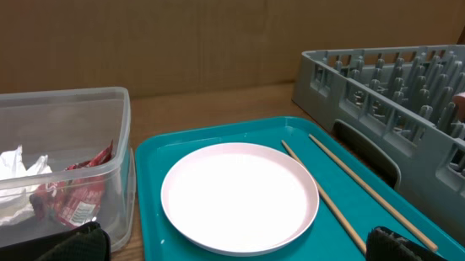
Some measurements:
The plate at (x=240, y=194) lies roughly 251 millimeters from the fingertips.
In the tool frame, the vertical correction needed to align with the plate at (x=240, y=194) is 140 millimeters down.
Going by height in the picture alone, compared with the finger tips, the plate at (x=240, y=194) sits higher.
